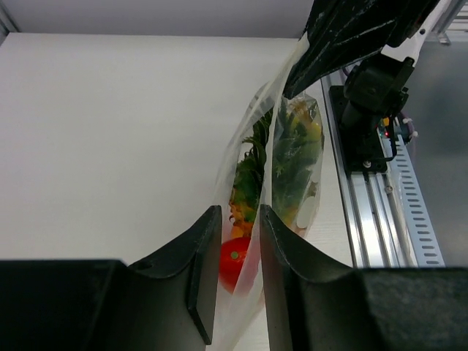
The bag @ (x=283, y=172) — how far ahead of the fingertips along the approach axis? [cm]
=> 6.8 centimeters
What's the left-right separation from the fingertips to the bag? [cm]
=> 3.5 centimeters to the right
